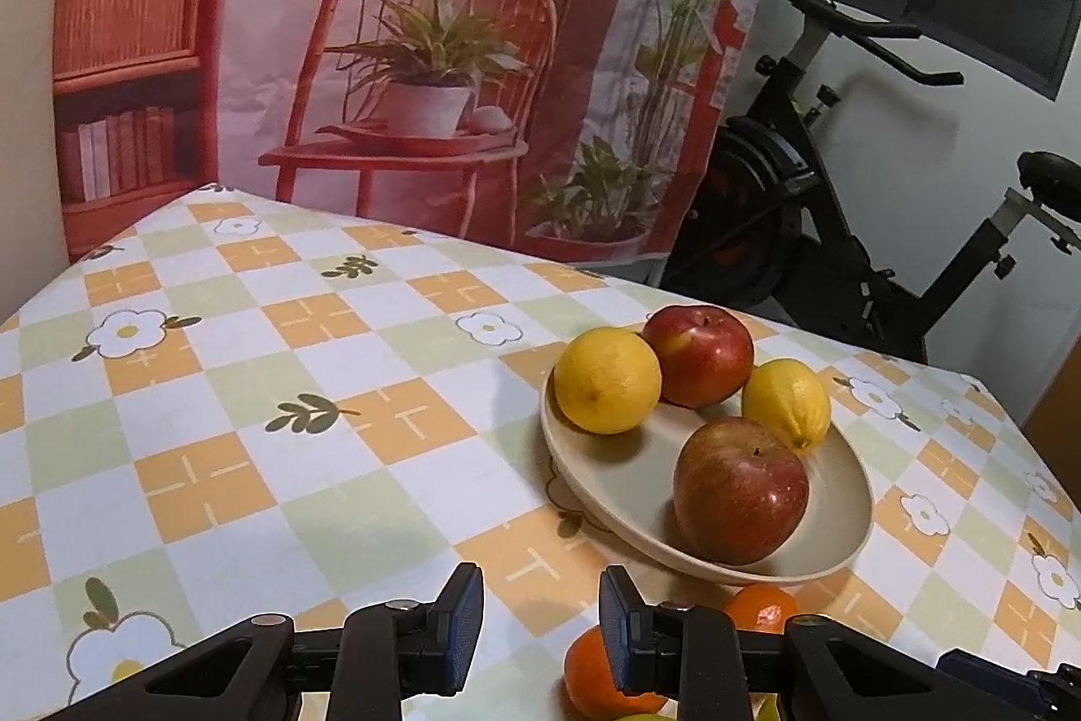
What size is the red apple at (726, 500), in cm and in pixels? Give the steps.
Physical size ≈ 6.2 cm
Opposite edges: (687, 543), (780, 442)
Apparent size = √((780 − 687)² + (543 − 442)²) = 137 px
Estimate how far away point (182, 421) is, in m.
0.270
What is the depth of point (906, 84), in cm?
110.9
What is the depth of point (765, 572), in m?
0.271
